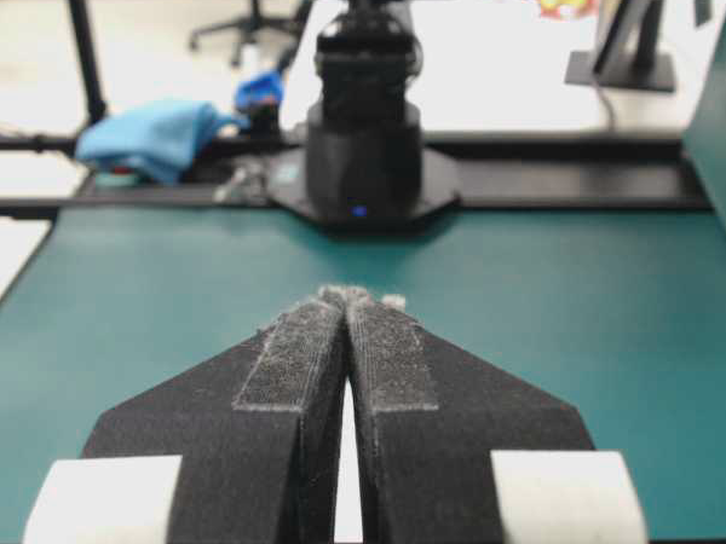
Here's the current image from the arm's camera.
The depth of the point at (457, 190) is 815 millimetres.
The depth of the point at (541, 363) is 606 millimetres.
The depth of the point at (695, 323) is 655 millimetres.
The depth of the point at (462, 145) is 923 millimetres.
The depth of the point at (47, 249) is 745 millimetres.
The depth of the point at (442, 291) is 691 millimetres.
